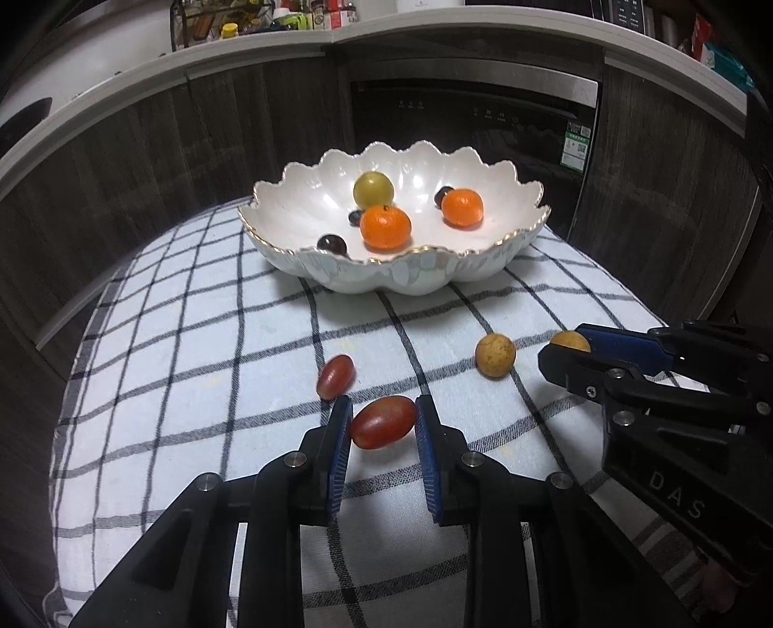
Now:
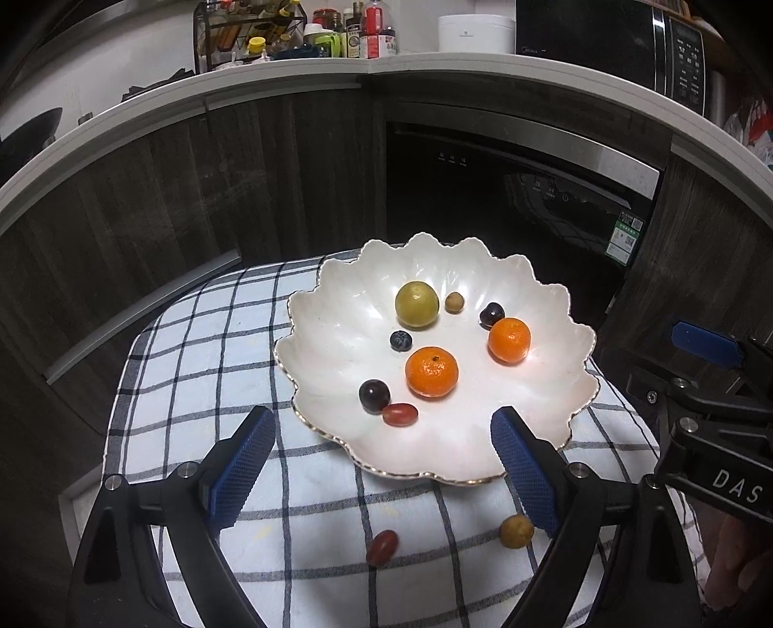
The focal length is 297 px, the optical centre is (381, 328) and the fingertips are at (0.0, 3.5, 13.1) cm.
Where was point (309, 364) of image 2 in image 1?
[274, 232]
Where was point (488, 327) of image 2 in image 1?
[443, 208]
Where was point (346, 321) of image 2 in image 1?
[308, 209]
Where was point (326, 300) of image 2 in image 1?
[289, 192]
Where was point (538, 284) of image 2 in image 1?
[486, 166]
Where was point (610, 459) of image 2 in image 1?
[591, 303]
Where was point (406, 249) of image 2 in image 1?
[362, 156]
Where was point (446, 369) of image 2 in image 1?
[397, 218]
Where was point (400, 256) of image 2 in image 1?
[357, 160]
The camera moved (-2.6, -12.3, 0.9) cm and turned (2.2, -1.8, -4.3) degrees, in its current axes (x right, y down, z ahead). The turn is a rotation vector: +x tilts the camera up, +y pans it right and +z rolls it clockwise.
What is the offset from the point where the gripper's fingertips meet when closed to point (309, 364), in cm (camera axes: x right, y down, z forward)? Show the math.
Same point in image 1: (274, 232)
Lens distortion: too large to triangulate
Depth by eye ≈ 25.6 cm
Right of the camera = (x − centre x) × depth / focal length = (309 − 381) × 25.6 / 297 = -6.2 cm
Down from the camera = (y − centre y) × depth / focal length = (364 − 328) × 25.6 / 297 = 3.1 cm
From the fingertips = (right, down, depth) − fingertips = (-6.2, 3.1, 25.6) − (0.0, 3.5, 13.1) = (-6.2, -0.4, 12.5) cm
Would the fingertips close on that exact spot? no
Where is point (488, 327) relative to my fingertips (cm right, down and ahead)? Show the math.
Same point in image 1: (443, 208)
Lens distortion: too large to triangulate
Depth by eye ≈ 32.6 cm
Right of the camera ≈ 12.2 cm
Down from the camera ≈ -0.2 cm
From the fingertips = (right, down, depth) − fingertips = (12.2, -0.2, 32.6) − (0.0, 3.5, 13.1) = (12.2, -3.7, 19.5) cm
Would the fingertips close on that exact spot? no
